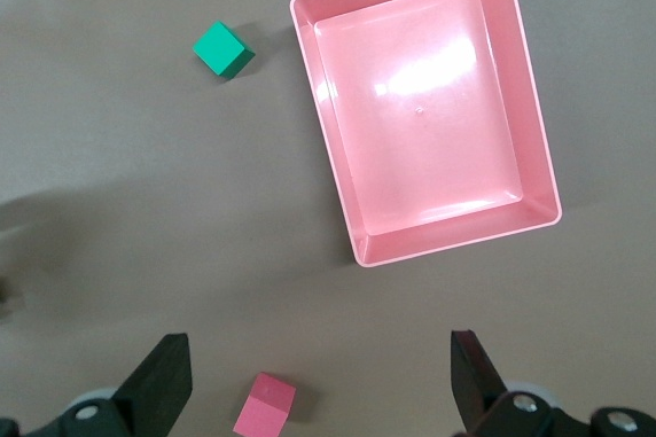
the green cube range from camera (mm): 547
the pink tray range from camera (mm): 583
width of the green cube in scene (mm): 64
